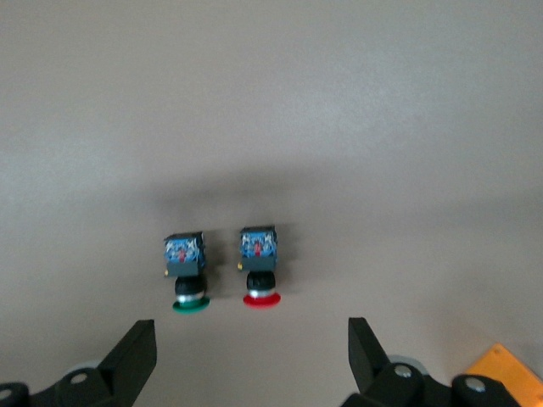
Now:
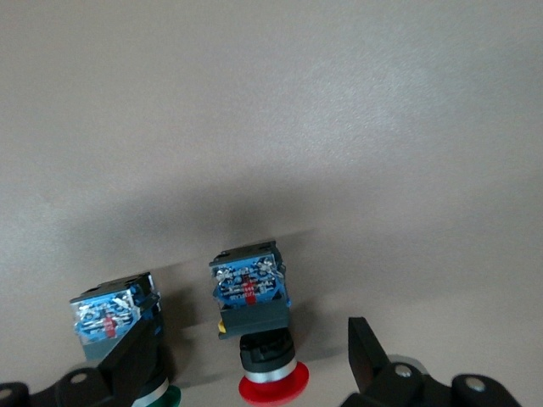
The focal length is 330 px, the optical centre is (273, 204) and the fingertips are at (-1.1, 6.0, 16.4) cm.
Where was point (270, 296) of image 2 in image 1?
[267, 253]
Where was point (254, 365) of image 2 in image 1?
[254, 287]
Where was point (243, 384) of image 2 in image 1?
[245, 297]
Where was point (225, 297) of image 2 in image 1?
[244, 250]
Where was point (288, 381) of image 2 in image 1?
[269, 299]
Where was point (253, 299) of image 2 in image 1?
[258, 254]
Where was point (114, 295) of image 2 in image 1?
[186, 240]
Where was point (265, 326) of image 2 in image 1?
[262, 268]
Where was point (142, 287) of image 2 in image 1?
[199, 238]
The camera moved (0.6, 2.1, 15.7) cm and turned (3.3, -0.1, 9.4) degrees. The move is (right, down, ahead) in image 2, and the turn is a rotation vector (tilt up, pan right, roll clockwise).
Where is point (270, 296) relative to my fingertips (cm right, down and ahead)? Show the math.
Match in image 1: (267, 253)
Lens distortion: small
With the camera's turn undone = (267, 253) rotated by (-3.3, 0.1, -9.4) degrees = (277, 273)
Disparity in y = 273 − 296 = -23 px
Pixels from centre = 273 − 204 = 69 px
Depth = (focal length × move down − pixels from centre × move ahead) / disparity = (330 × 2.1 − 69 × 15.7) / (-23) = (693 − 1083.3) / (-23) = -390.3 / (-23) = 17.0 cm
Right of the camera = (x − centre x) × depth / focal length = (270 − 273) × 17.0 / 330 = -0.2 cm
Down from the camera = (y − centre y) × depth / focal length = (296 − 204) × 17.0 / 330 = 4.7 cm
From the fingertips = (right, down, depth) − fingertips = (-0.2, 4.7, 17.0) − (-1.1, 6.0, 16.4) = (0.9, -1.3, 0.6) cm
Between the fingers? maybe
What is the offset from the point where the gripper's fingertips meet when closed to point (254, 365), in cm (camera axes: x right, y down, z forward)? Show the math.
Match in image 1: (254, 287)
Lens distortion: small
With the camera's turn undone = (254, 287) rotated by (-3.3, 0.1, -9.4) degrees = (270, 309)
Disparity in y = 309 − 365 = -56 px
Pixels from centre = 309 − 204 = 105 px
Depth = (focal length × move down − pixels from centre × move ahead) / disparity = (330 × 2.1 − 105 × 15.7) / (-56) = (693 − 1648.5) / (-56) = -955.5 / (-56) = 17.1 cm
Right of the camera = (x − centre x) × depth / focal length = (254 − 273) × 17.1 / 330 = -1.0 cm
Down from the camera = (y − centre y) × depth / focal length = (365 − 204) × 17.1 / 330 = 8.3 cm
From the fingertips = (right, down, depth) − fingertips = (-1.0, 8.3, 17.1) − (-1.1, 6.0, 16.4) = (0.1, 2.3, 0.7) cm
Between the fingers? no
